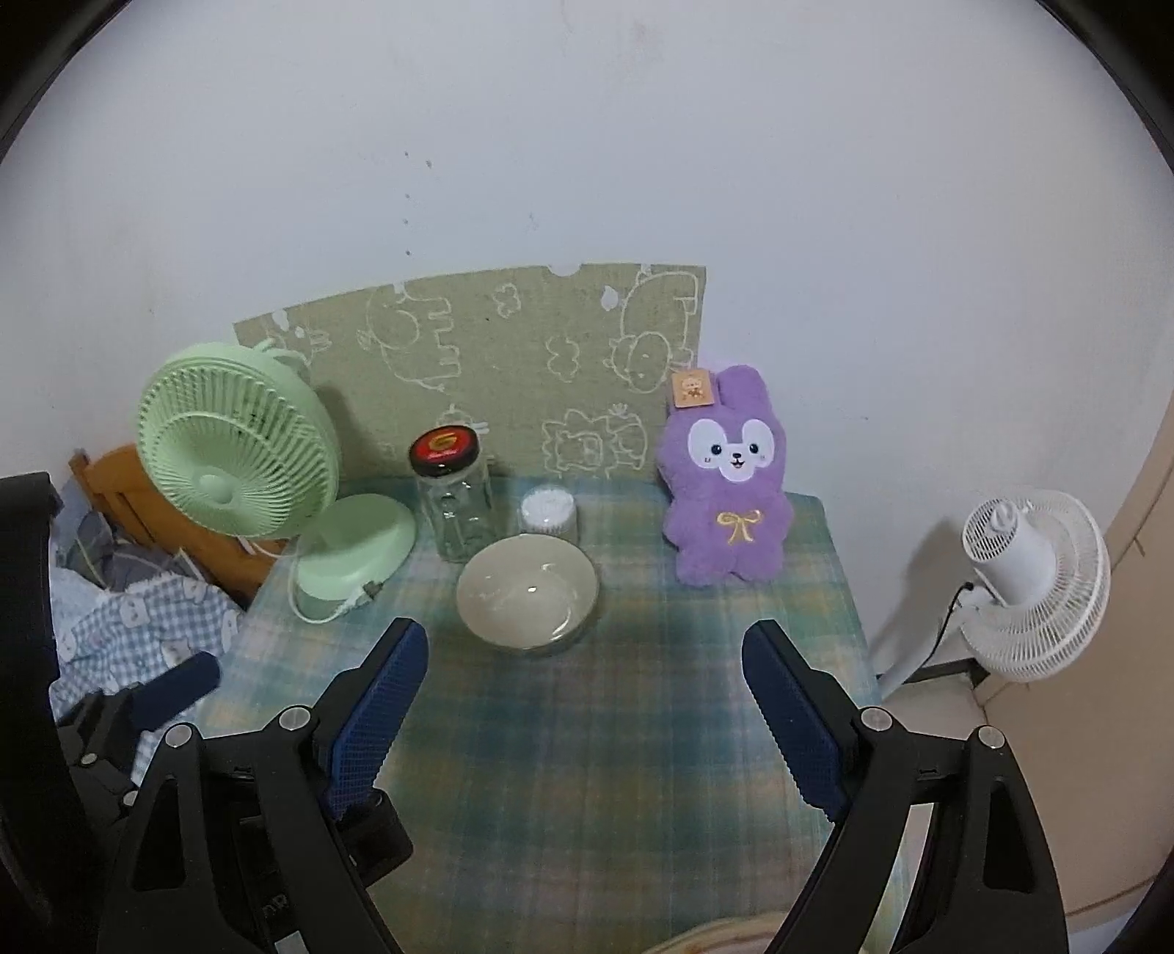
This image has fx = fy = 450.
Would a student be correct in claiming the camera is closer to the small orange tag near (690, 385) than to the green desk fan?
No.
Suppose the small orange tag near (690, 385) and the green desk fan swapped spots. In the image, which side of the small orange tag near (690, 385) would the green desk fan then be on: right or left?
Right.
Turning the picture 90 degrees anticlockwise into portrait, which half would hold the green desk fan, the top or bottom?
Bottom.
